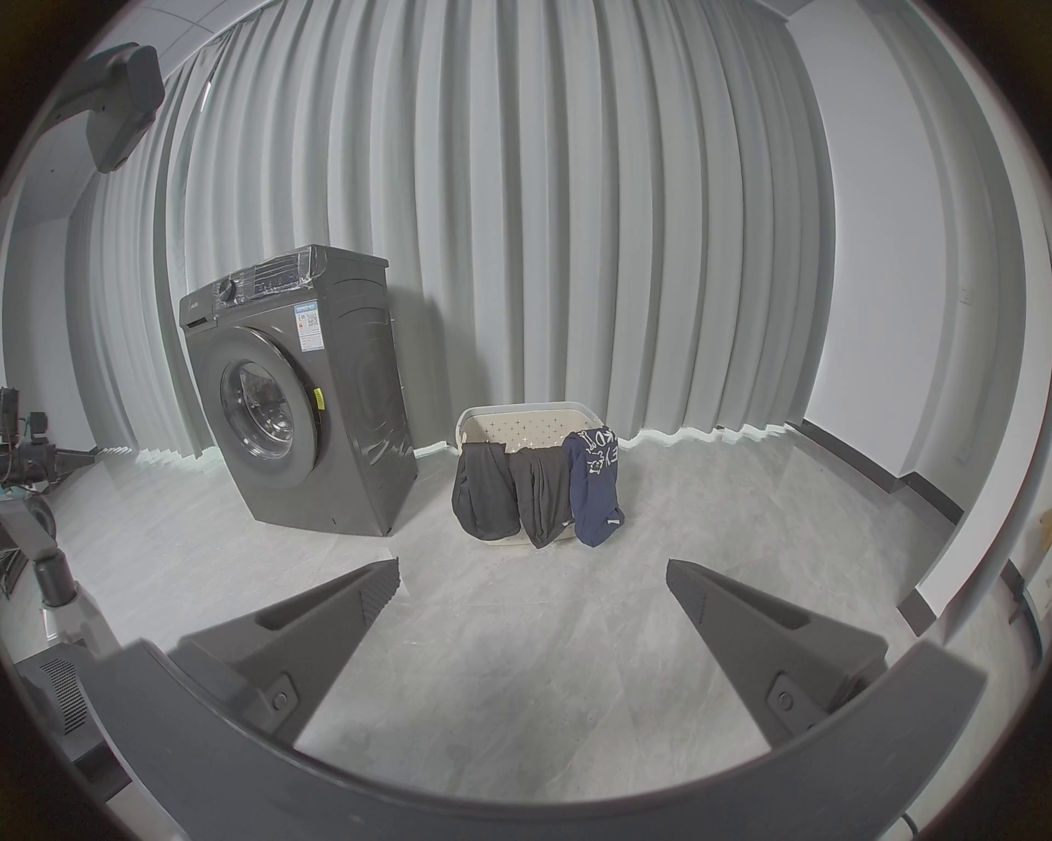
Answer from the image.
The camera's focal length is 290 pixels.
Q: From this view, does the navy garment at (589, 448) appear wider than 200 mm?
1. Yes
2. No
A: 2
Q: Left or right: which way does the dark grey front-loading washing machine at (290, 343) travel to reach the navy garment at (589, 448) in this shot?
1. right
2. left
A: 1
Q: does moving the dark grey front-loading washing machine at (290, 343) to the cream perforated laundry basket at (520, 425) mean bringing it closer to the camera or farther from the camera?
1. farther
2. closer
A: 1
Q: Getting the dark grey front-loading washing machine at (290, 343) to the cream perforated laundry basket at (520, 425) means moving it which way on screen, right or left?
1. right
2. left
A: 1
